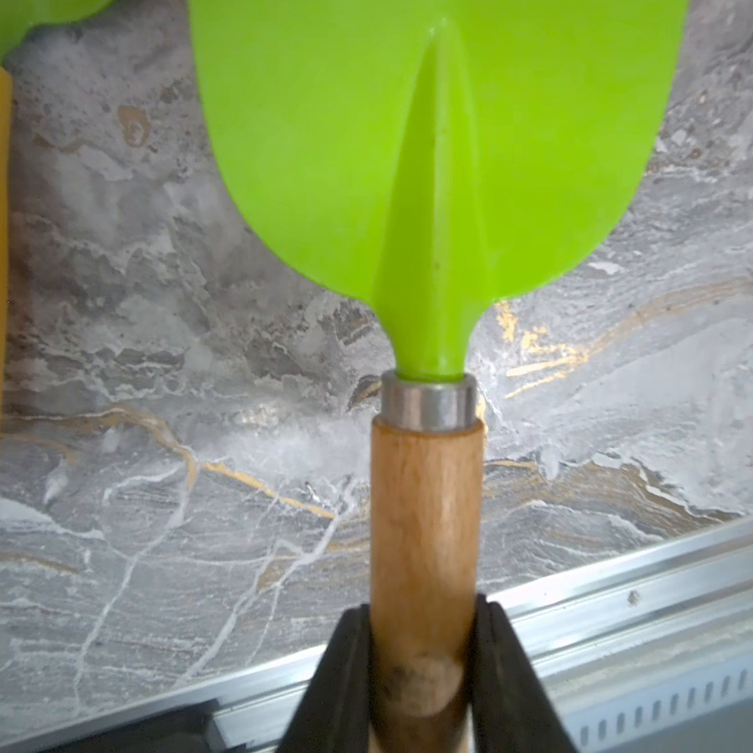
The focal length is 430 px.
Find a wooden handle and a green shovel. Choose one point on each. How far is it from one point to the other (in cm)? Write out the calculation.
Wooden handle: pixel (425, 467), depth ~ 7.6 cm
Green shovel: pixel (433, 121), depth ~ 6.9 cm
Gap in the image plane ~ 5.3 cm
Depth gap = 7.6 - 6.9 = 0.7 cm
Total distance = sqrt(gap in the image plane**2 + depth gap**2) = sqrt(5.3**2 + 0.7**2) = 5.3 cm
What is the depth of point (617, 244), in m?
0.146
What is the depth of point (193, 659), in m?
0.167
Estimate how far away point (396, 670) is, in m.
0.080
